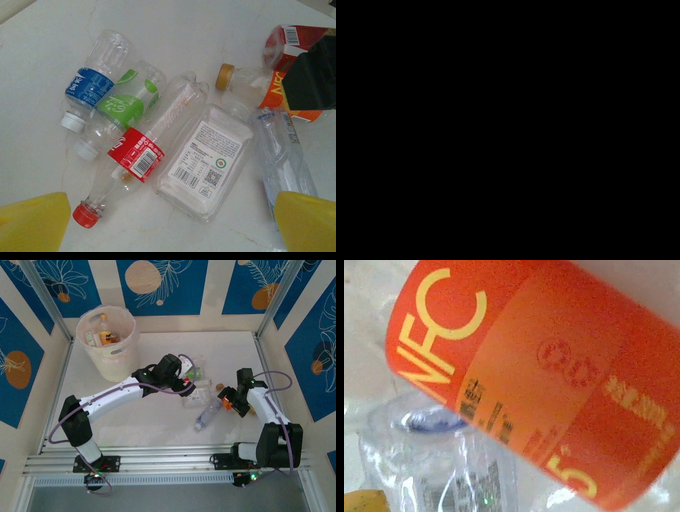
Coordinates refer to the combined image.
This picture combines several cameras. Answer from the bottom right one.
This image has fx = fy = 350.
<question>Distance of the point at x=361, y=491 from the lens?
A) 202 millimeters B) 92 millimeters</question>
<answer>B) 92 millimeters</answer>
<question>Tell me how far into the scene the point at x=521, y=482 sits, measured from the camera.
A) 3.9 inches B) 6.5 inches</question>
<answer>B) 6.5 inches</answer>
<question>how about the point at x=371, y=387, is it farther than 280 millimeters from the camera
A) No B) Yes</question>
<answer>A) No</answer>
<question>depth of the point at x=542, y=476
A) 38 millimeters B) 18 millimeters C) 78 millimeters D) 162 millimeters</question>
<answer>D) 162 millimeters</answer>
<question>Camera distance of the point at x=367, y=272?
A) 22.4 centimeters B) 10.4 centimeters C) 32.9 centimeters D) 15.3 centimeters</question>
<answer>D) 15.3 centimeters</answer>
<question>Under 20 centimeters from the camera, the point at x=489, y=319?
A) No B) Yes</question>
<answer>B) Yes</answer>
